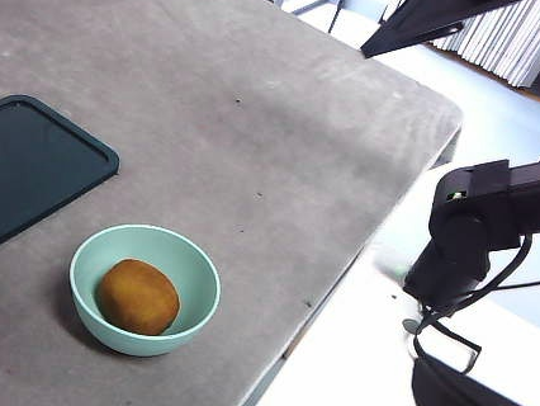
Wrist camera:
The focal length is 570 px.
the bowl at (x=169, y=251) distance from fingertips: 38.4 cm
